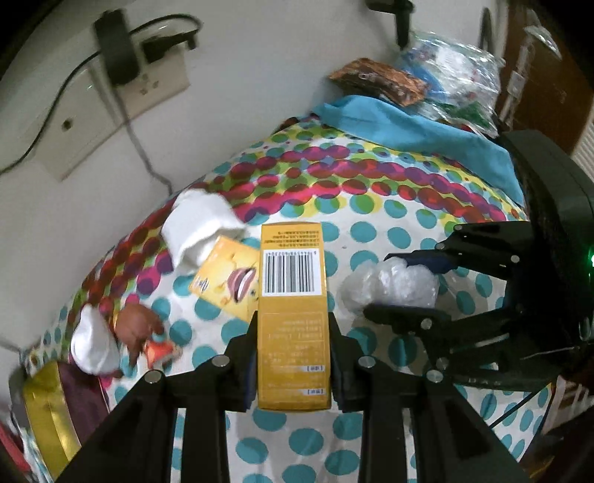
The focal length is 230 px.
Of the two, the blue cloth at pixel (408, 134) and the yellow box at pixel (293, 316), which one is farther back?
The blue cloth.
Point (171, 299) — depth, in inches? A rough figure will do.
7 in.
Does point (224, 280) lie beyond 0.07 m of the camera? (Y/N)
Y.
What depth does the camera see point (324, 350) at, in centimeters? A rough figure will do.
9 cm.
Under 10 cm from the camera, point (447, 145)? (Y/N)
N.
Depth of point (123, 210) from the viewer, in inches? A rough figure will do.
8 in.
